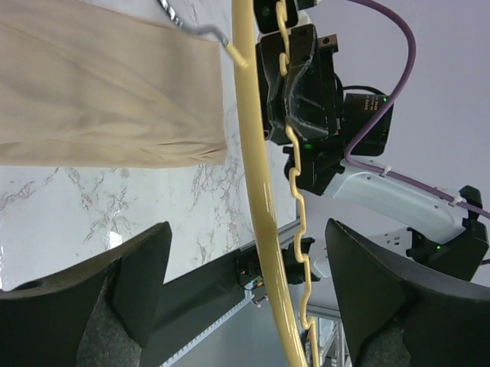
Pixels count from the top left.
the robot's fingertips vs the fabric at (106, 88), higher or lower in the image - Lower
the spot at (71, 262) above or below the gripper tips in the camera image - Below
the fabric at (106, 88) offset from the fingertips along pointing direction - 0.22 m
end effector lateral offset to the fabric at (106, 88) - Left: 0.16 m
